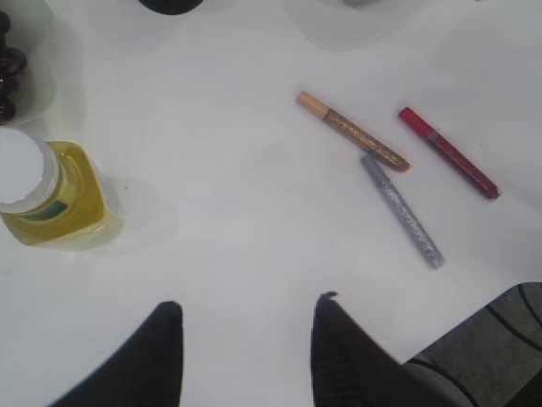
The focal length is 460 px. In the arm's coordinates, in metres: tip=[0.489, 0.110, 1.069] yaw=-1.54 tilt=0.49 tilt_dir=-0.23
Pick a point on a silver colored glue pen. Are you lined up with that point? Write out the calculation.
Silver colored glue pen: at (412, 226)
Going straight down, the gripper lands at: (197, 281)
Offset right in the picture ≈ 0.206 m
Offset up in the picture ≈ 0.053 m
Picture right, in the arm's axes = (cos(yaw), sin(yaw)) = (cos(-1.54), sin(-1.54)) = (0.031, -1.000)
Picture up, in the arm's axes = (-sin(yaw), cos(yaw)) = (1.000, 0.031)
Move = offset right × picture right + offset up × picture up = 0.206 × (0.031, -1.000) + 0.053 × (1.000, 0.031) = (0.059, -0.204) m
New position = tip + move = (0.489, 0.110) + (0.059, -0.204) = (0.548, -0.094) m
Distance to move = √(0.059² + (-0.204)²) = 0.212 m
Lined up (within 0.02 m)? 0.212 ≥ 0.02, so no
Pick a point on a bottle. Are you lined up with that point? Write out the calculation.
Bottle: at (46, 191)
Going straight down, the gripper lands at: (197, 281)
Offset right in the picture ≈ -0.083 m
Offset up in the picture ≈ 0.053 m
Picture right, in the arm's axes = (cos(yaw), sin(yaw)) = (cos(-1.54), sin(-1.54)) = (0.031, -1.000)
Picture up, in the arm's axes = (-sin(yaw), cos(yaw)) = (1.000, 0.031)
Move = offset right × picture right + offset up × picture up = -0.083 × (0.031, -1.000) + 0.053 × (1.000, 0.031) = (0.050, 0.085) m
New position = tip + move = (0.489, 0.110) + (0.050, 0.085) = (0.539, 0.195) m
Distance to move = √(0.050² + 0.085²) = 0.099 m
Lined up (within 0.02 m)? 0.099 ≥ 0.02, so no
